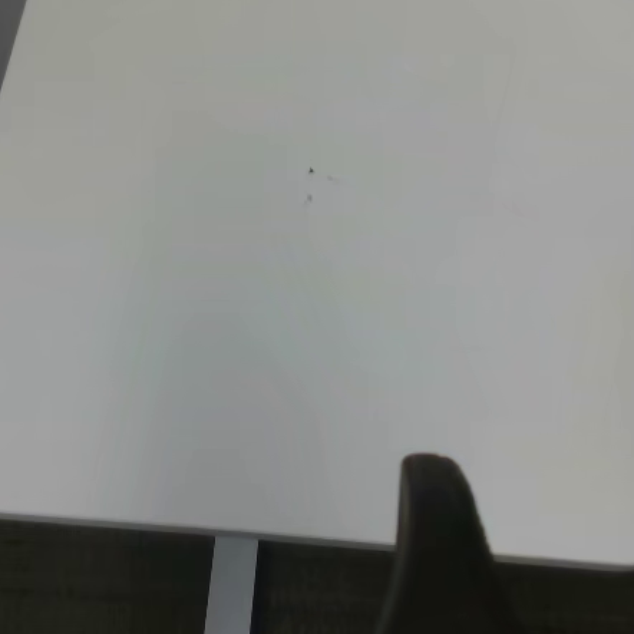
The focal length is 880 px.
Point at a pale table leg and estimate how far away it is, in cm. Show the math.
Pixel: (227, 594)
Opposite edges: (210, 592), (252, 597)
Size in the image = sqrt((252 - 210)^2 + (597 - 592)^2) = 42 px
Physical size ≈ 5.7 cm
Distance from the camera = focal length * physical size / size in the image = 880 * 5.7 / 42 = 119.4 cm
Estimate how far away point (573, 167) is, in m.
0.56
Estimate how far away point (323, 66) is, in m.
0.60
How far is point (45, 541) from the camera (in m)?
1.22
